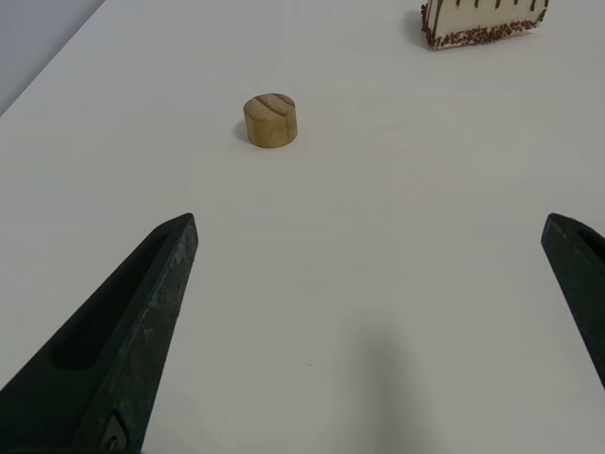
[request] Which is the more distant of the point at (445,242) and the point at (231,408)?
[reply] the point at (445,242)
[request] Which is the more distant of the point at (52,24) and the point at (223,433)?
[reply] the point at (52,24)
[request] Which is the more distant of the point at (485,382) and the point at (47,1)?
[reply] the point at (47,1)
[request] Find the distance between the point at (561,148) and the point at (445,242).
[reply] 11.1 centimetres
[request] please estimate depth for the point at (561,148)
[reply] 27.5 centimetres
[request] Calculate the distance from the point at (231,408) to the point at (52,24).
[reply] 38.3 centimetres
